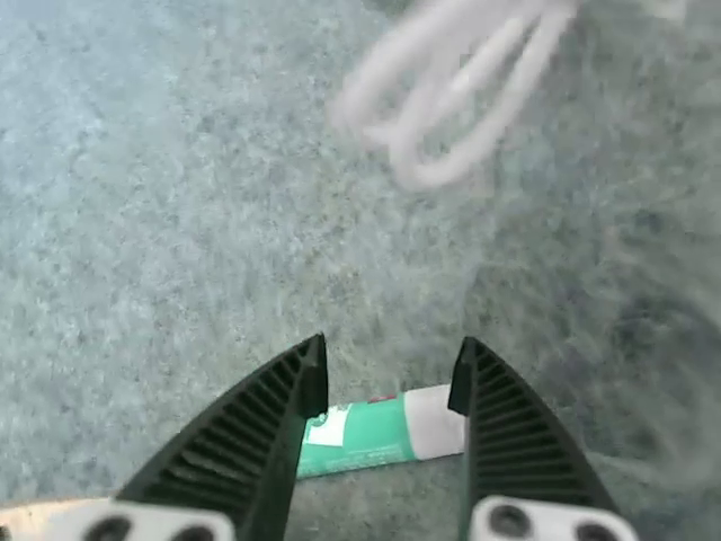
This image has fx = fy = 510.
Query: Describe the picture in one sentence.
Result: Two black ribbed gripper fingers are on either side of a green-and-white tube on a mottled grey surface, with blurry pale loops near the top.
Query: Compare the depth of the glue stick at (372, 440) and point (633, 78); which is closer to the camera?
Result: The glue stick at (372, 440).
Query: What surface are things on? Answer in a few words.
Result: A mottled grey surface
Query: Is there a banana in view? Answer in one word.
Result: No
